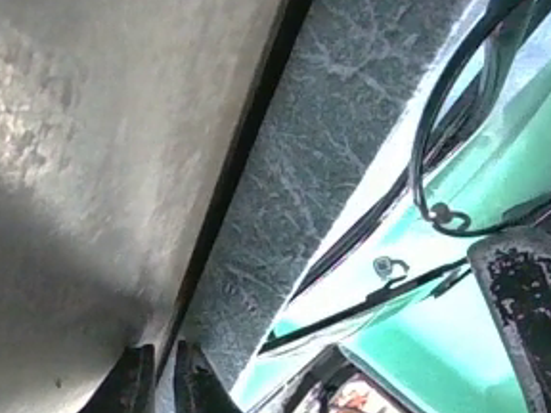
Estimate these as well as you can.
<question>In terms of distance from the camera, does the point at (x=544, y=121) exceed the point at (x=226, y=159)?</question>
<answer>yes</answer>
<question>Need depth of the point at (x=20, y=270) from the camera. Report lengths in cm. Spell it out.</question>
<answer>nine centimetres</answer>
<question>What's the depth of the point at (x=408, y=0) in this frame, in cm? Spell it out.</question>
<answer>nine centimetres</answer>
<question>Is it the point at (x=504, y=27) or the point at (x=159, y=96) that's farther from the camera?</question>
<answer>the point at (x=504, y=27)</answer>
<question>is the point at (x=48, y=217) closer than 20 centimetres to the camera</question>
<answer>yes</answer>
